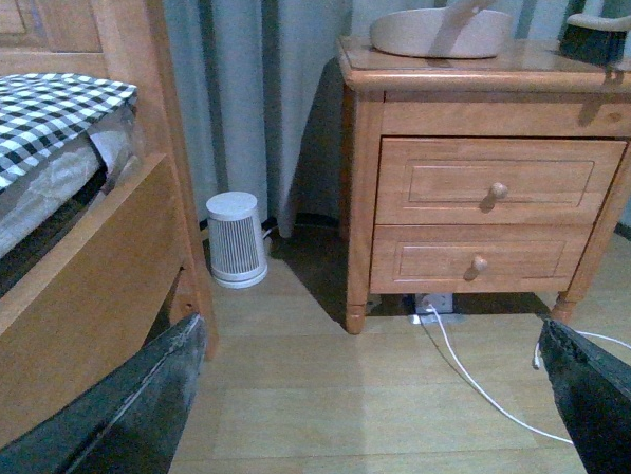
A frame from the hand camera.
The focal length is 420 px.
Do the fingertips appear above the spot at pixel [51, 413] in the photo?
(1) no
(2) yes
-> (2) yes
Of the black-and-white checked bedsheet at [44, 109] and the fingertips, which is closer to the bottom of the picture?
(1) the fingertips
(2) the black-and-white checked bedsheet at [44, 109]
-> (1) the fingertips
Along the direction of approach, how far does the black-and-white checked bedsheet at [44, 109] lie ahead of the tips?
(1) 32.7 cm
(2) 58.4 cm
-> (1) 32.7 cm
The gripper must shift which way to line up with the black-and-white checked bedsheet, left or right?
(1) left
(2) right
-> (1) left
